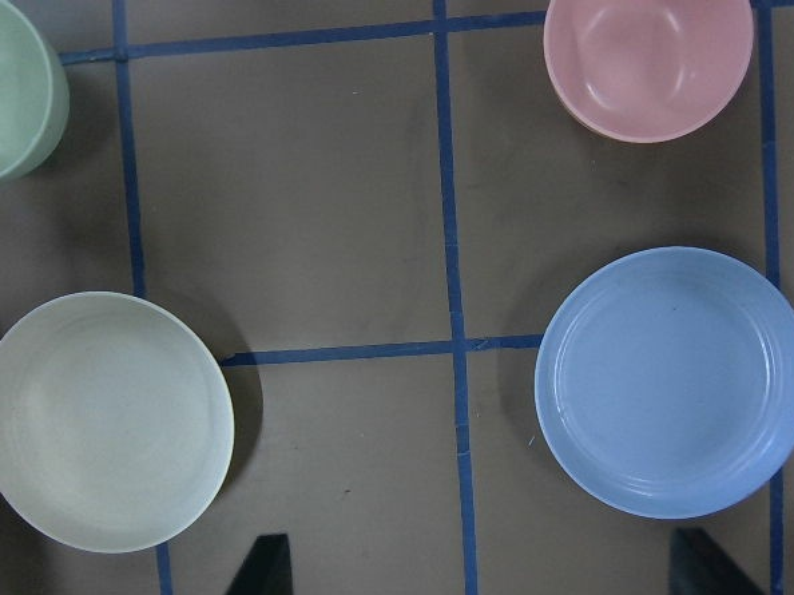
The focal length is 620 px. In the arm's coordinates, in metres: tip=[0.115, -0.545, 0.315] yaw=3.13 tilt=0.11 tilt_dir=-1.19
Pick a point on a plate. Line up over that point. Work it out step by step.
Plate: pixel (673, 371)
Going straight down, the gripper lands at: (464, 389)
Gap right in the image ~ 0.158 m
Gap up in the image ~ 0.012 m
Image right, in the arm's axes = (cos(yaw), sin(yaw)) = (cos(3.13), sin(3.13)) = (-1.000, 0.012)
Image up, in the arm's axes = (-sin(yaw), cos(yaw)) = (-0.012, -1.000)
Move = gap right * image right + gap up * image up = 0.158 * (-1.000, 0.012) + 0.012 * (-0.012, -1.000) = (-0.158, -0.010) m
Target = tip + move = (0.115, -0.545) + (-0.158, -0.010) = (-0.043, -0.555) m
Distance to move = sqrt((-0.158)**2 + (-0.010)**2) = 0.158 m
Lined up to begin with (within 0.02 m)? 0.158 >= 0.02, so no
